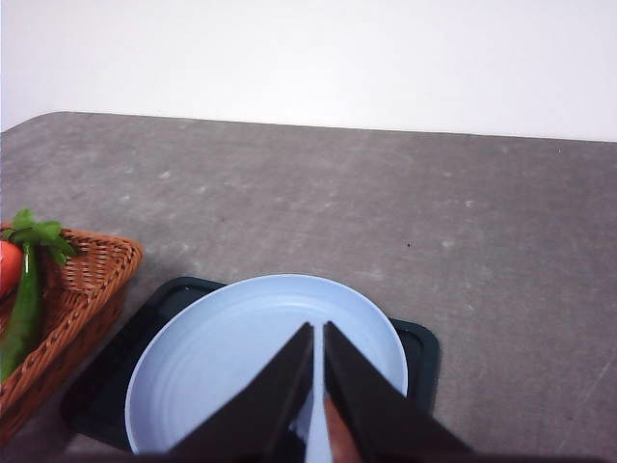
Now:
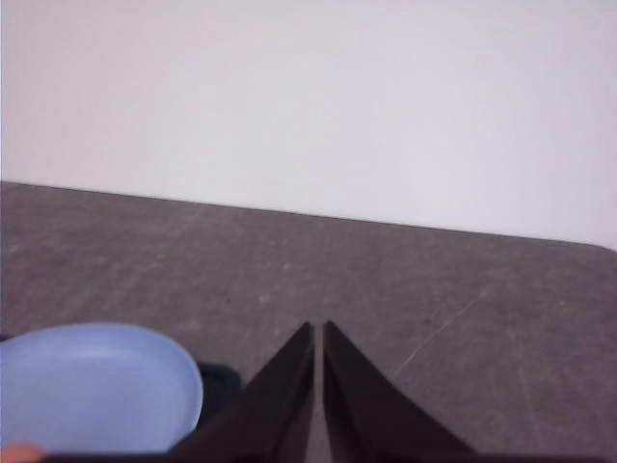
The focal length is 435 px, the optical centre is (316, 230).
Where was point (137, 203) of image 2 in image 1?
[301, 133]
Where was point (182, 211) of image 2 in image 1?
[347, 141]
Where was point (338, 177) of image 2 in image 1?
[529, 87]
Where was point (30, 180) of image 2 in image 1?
[204, 116]
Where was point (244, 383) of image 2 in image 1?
[442, 345]
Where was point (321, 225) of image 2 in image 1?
[504, 148]
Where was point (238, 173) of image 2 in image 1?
[405, 93]
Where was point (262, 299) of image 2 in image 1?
[446, 244]
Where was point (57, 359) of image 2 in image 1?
[259, 307]
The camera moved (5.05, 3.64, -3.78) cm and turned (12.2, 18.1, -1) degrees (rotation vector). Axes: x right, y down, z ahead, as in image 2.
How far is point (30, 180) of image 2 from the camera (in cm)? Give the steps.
Same point in image 1: (204, 116)
Lens distortion: small
Without the rotation = (204, 116) rotated by (-12.2, -18.1, 1) degrees = (47, 199)
Parallax in y = 199 − 180 = 19 px
Pixels from centre = 199 − 230 = -31 px
Depth = (focal length × move down − pixels from centre × move ahead) / parallax = (435 × 3.64 − (-31) × (-3.78)) / 19 = (1583.4 − 117.18) / 19 = 1466.22 / 19 = 77.2 cm
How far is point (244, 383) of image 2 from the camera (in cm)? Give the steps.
Same point in image 1: (442, 345)
Lens distortion: small
Without the rotation = (442, 345) rotated by (-12.2, -18.1, 1) degrees = (302, 446)
Parallax in y = 446 − 383 = 63 px
Pixels from centre = 446 − 230 = 216 px
Depth = (focal length × move down − pixels from centre × move ahead) / parallax = (435 × 3.64 − 216 × (-3.78)) / 63 = (1583.4 − (-816.48)) / 63 = 2399.88 / 63 = 38.1 cm
